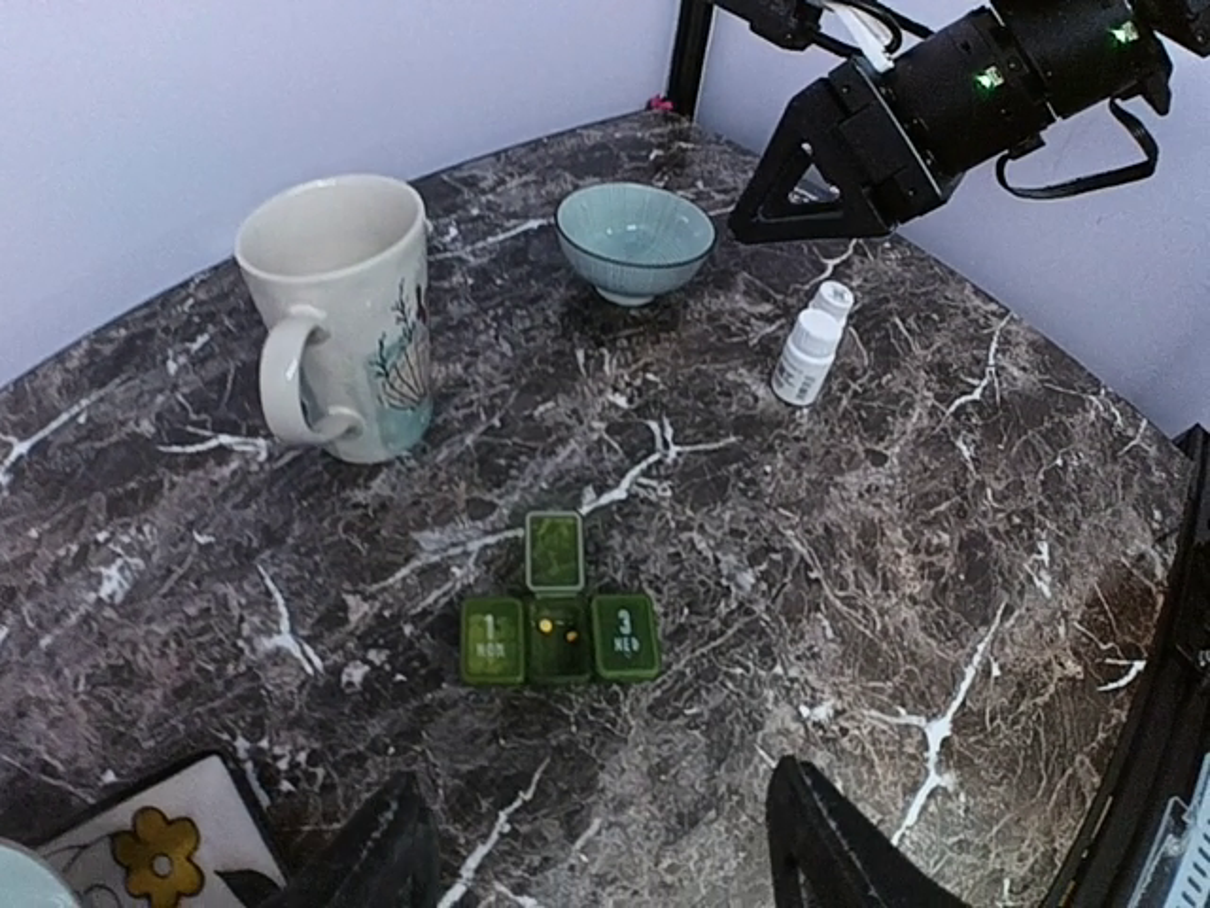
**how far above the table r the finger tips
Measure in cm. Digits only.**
18.7

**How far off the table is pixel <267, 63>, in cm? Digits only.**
14.4

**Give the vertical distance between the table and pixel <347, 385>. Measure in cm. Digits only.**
6.9

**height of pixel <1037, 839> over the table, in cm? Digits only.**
0.0

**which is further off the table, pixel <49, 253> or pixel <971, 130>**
pixel <971, 130>

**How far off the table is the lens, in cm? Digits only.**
29.2

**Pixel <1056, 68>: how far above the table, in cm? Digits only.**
26.3

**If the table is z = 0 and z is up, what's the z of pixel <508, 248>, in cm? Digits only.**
0.0

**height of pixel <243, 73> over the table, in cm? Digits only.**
14.3

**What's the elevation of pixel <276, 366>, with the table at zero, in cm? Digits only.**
11.9

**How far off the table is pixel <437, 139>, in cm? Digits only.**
1.9

